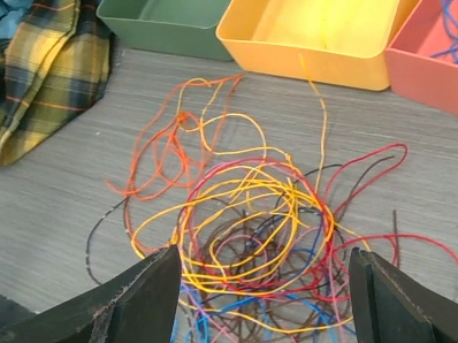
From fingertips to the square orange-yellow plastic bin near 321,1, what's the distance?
about 43.5 centimeters
